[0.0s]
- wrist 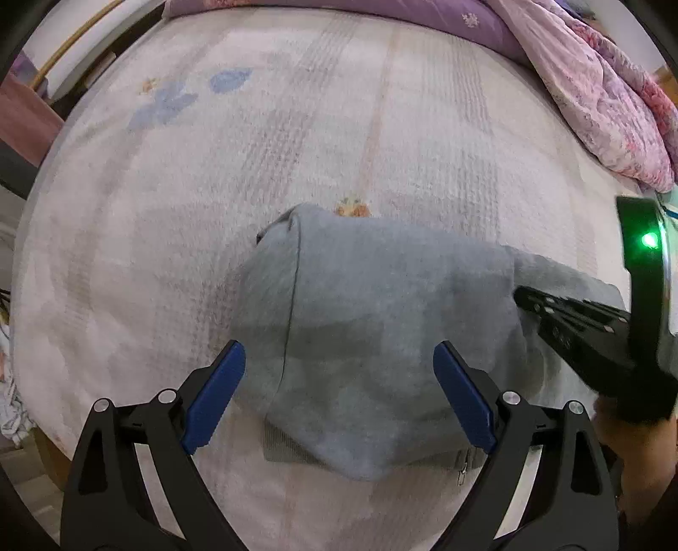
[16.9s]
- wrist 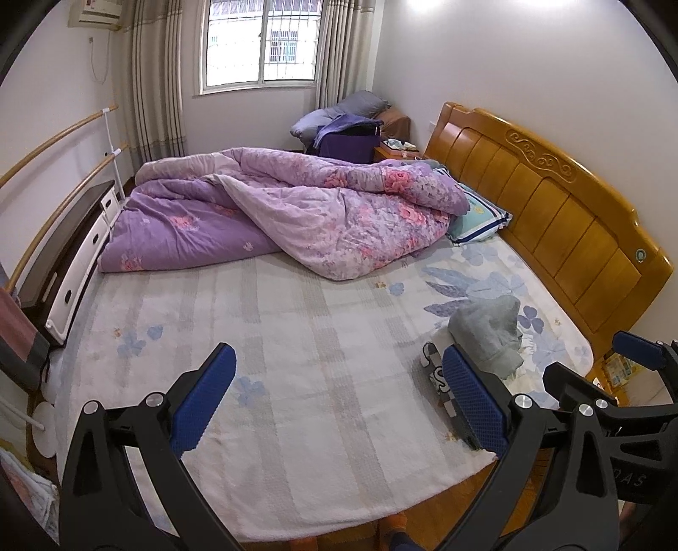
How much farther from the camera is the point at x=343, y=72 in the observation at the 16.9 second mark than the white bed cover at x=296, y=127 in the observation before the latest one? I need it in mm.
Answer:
2328
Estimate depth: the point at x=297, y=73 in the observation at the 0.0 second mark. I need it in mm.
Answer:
273
